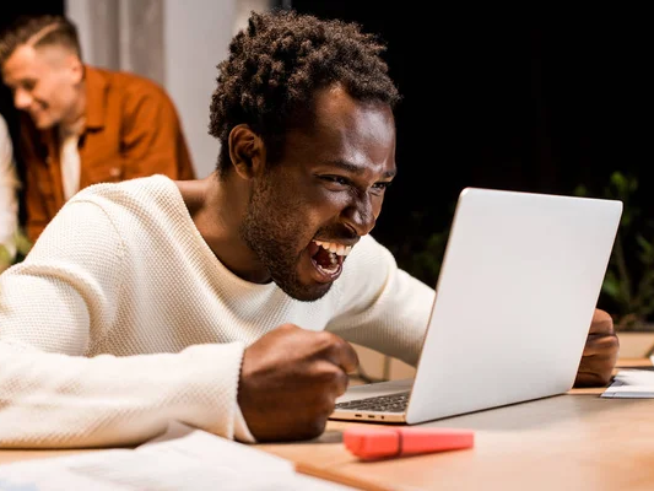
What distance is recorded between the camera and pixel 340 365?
979 mm

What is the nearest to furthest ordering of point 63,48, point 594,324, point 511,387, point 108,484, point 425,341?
1. point 108,484
2. point 425,341
3. point 511,387
4. point 594,324
5. point 63,48

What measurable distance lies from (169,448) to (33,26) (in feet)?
7.79

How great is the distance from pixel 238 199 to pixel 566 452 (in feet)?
2.11

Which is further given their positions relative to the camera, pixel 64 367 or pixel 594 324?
pixel 594 324

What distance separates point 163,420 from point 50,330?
24cm

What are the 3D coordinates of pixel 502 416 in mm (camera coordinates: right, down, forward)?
(203, 198, 1091)

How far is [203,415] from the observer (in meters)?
0.93

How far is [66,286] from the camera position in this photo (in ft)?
3.76

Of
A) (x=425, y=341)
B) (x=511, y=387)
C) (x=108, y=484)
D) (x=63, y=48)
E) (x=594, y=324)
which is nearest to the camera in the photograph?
(x=108, y=484)

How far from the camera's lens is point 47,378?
3.13 feet

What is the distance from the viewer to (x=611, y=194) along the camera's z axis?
3026 mm

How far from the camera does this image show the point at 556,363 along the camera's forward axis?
122 cm

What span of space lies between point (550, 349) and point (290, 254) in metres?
0.36

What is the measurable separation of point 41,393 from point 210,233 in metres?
0.47

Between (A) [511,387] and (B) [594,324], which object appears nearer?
(A) [511,387]

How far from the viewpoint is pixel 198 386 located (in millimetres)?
930

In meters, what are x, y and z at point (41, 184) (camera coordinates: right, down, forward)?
(-0.91, -0.19, 3.00)

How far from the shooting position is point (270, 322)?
1400 mm

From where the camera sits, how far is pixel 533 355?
1.15 meters

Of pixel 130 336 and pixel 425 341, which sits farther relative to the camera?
pixel 130 336

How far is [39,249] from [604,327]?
81cm

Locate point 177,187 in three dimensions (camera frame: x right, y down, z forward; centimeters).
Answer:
(-22, -9, 139)
